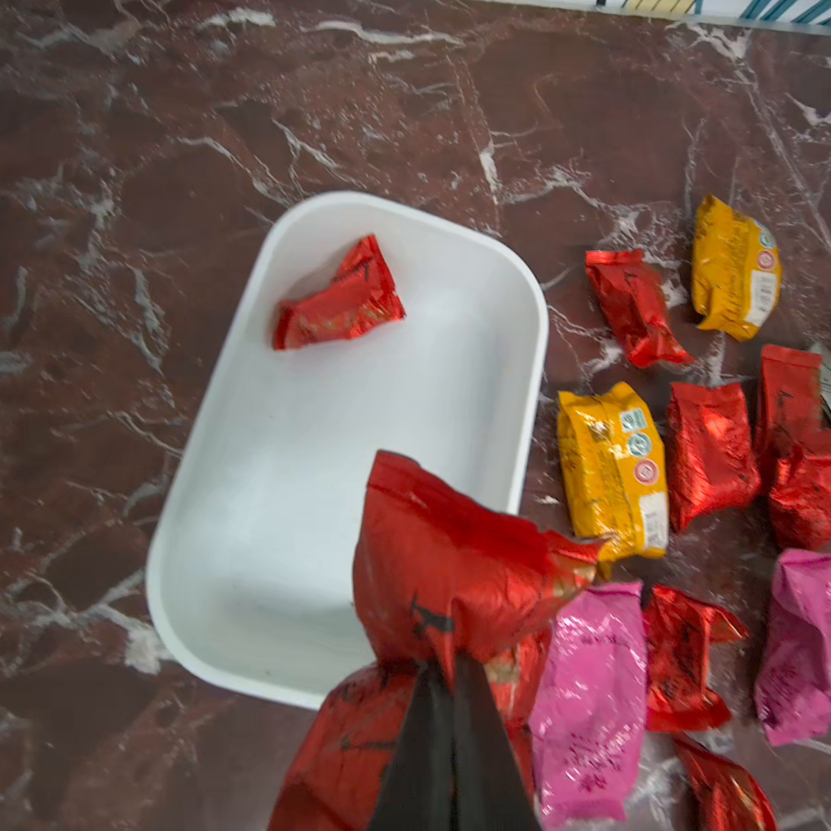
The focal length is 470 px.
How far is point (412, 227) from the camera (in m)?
0.28
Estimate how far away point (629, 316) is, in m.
0.33
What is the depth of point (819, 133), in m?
0.45
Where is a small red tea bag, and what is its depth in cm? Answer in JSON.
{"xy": [710, 454], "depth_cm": 31.4}
